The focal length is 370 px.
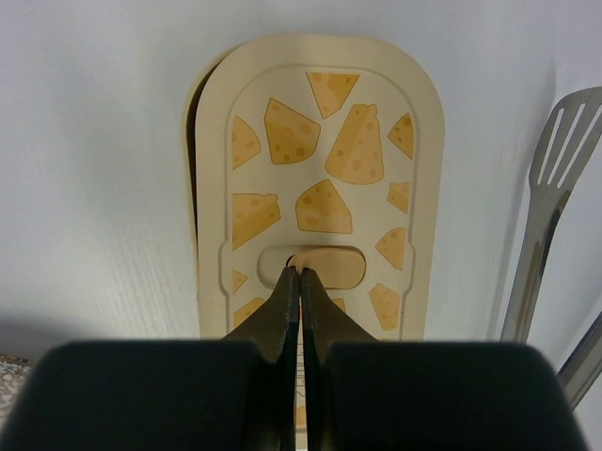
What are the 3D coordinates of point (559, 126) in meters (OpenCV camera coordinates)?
(0.144, -0.058, 0.206)

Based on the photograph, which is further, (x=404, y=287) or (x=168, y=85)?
(x=168, y=85)

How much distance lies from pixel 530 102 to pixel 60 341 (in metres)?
0.30

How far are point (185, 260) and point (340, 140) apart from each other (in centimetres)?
11.1

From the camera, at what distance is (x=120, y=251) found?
0.20 m

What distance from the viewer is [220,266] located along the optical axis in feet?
0.49

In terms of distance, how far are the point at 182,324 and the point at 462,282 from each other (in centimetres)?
17.1

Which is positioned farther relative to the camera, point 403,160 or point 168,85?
point 168,85

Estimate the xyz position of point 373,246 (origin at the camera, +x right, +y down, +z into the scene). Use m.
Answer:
(0.028, 0.007, 0.151)

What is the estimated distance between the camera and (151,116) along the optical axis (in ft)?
0.61

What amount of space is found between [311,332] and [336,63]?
0.10 meters

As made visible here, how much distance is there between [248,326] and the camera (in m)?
0.09

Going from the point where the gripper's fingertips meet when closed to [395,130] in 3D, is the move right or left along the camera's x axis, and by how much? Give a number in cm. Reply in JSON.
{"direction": "right", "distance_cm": 3.7}

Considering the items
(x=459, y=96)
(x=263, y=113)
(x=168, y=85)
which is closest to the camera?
(x=263, y=113)

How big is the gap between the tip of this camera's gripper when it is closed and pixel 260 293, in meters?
0.02

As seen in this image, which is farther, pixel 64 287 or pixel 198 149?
pixel 64 287

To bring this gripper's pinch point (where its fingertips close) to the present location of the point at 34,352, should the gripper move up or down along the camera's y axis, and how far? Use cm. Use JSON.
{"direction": "down", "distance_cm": 4.8}

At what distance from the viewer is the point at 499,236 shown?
8.92 inches

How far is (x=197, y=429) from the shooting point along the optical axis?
30 mm

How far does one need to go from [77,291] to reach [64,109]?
0.309 ft

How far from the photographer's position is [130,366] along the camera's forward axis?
1.30 inches

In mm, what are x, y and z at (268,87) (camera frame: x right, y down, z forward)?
(-13, -52, 136)

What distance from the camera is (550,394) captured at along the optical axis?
0.03m

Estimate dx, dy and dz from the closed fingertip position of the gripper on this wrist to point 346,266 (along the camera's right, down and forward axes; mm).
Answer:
(19, -4, 3)

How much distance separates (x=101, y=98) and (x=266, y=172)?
103 millimetres

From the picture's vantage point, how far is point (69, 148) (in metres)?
0.18

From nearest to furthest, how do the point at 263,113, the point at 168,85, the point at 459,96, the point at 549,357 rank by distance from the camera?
the point at 263,113, the point at 168,85, the point at 459,96, the point at 549,357
